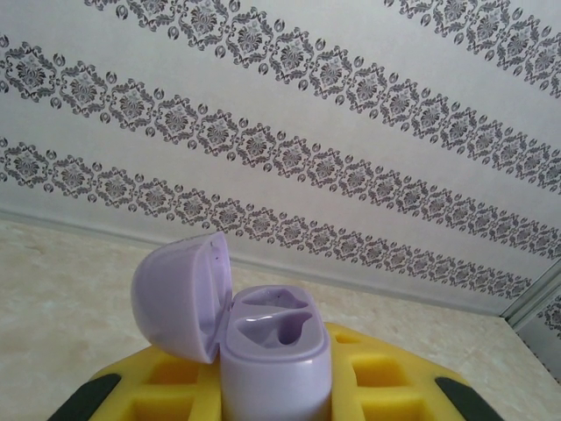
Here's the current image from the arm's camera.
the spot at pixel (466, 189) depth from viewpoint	625 mm
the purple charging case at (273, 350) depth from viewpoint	59 mm
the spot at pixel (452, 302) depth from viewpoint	802 mm
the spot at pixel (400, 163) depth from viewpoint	573 mm
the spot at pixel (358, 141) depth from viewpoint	540 mm
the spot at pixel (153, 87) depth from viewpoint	453 mm
